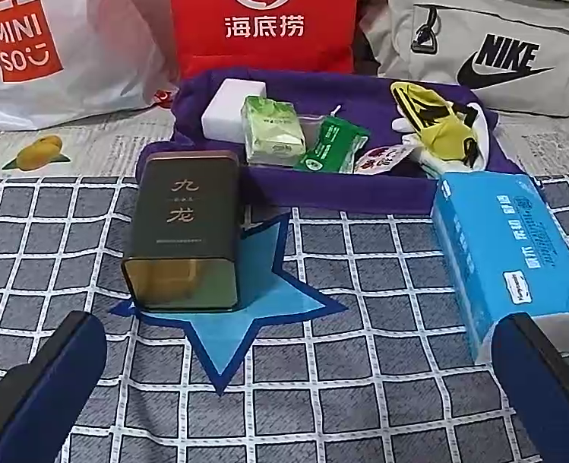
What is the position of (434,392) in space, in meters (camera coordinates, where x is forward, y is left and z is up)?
(0.292, -0.100, -0.111)

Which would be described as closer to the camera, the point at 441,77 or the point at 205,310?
the point at 205,310

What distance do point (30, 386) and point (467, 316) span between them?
1.007 feet

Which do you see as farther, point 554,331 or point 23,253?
point 23,253

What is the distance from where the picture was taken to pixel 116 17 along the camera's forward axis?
1.518ft

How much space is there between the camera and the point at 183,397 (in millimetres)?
291

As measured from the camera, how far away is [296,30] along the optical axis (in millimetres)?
530

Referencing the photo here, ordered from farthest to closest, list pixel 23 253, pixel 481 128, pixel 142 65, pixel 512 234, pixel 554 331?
pixel 142 65 > pixel 481 128 > pixel 23 253 > pixel 512 234 > pixel 554 331

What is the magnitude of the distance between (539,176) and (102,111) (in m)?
0.51

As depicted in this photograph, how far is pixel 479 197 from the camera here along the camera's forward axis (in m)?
0.35

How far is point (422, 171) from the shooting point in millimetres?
462

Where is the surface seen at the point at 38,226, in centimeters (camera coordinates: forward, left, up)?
(39.2, 22.9, 0.0)

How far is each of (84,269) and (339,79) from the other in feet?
1.22

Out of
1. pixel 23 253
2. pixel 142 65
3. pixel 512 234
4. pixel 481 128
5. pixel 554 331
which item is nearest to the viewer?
pixel 554 331

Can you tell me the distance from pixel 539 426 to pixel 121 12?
54.1cm

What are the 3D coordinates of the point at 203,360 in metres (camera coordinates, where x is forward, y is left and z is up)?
(0.314, 0.056, -0.091)

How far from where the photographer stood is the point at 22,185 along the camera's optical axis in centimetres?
41.2

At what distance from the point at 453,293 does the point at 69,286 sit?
1.016 ft

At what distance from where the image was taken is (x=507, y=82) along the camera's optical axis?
0.54 m

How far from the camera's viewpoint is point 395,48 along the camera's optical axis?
554mm

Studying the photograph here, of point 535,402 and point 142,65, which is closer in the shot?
point 535,402

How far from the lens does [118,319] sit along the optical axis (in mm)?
334

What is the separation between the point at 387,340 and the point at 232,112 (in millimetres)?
288
